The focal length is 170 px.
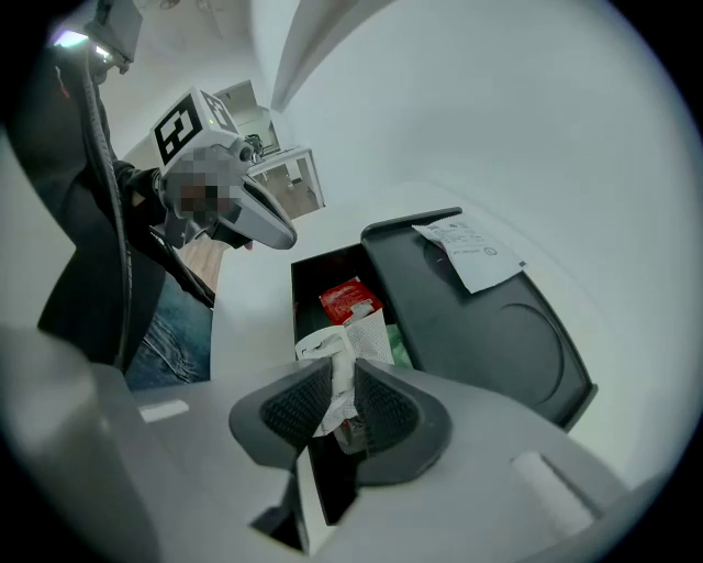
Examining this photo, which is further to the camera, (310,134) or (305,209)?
(305,209)

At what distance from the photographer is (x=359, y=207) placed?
0.376 meters

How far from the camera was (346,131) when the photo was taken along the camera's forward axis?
2.338ft

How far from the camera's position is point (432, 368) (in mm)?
94

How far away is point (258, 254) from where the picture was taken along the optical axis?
1.065 feet

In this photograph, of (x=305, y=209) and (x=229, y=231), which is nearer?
(x=229, y=231)

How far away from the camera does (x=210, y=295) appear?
0.885 feet

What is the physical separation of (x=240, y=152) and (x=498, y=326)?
0.286 metres

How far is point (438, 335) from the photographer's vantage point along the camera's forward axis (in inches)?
4.16

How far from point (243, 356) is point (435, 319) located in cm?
23.5

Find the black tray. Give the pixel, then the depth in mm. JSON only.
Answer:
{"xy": [482, 340], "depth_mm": 95}

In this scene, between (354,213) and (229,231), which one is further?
(354,213)

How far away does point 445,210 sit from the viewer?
0.179 m

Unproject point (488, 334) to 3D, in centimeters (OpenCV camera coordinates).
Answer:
(10.0, 4.1, 9.5)

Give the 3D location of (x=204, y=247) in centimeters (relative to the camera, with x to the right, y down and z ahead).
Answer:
(-242.6, -51.4, 225.8)

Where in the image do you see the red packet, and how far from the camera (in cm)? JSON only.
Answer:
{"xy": [348, 299], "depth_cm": 19.8}

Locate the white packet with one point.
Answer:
(342, 350)

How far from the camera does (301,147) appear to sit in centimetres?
166.7

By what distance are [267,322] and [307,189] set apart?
10.305 ft

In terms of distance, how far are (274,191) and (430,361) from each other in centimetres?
390.6
